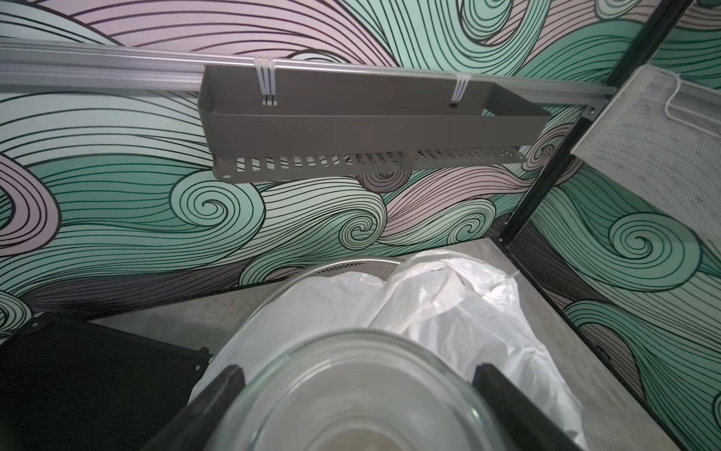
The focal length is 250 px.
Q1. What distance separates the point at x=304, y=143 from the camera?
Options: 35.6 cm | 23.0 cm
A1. 23.0 cm

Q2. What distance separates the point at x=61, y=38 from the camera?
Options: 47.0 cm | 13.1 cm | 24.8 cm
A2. 24.8 cm

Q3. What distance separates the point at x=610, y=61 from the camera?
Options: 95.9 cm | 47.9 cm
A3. 47.9 cm

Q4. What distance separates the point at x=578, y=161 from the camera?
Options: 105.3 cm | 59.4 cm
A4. 59.4 cm

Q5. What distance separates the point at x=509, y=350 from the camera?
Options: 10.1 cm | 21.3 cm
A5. 21.3 cm

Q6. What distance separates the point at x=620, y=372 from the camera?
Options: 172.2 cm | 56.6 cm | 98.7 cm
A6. 56.6 cm

